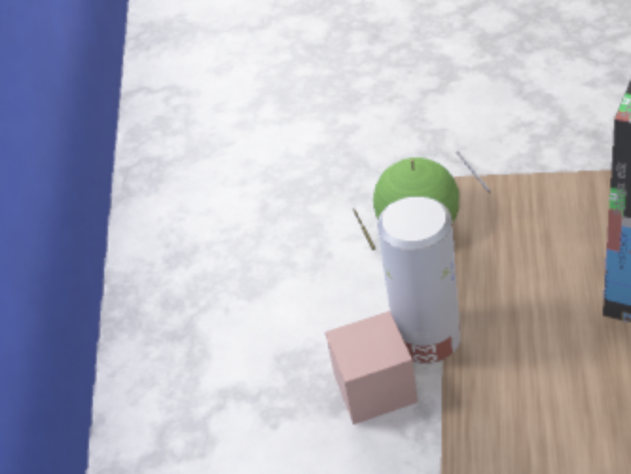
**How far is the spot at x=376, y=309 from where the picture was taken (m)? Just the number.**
0.850

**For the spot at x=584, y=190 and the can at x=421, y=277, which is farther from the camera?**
spot at x=584, y=190

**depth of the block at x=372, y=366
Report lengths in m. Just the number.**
0.743

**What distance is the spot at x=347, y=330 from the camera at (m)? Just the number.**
0.771

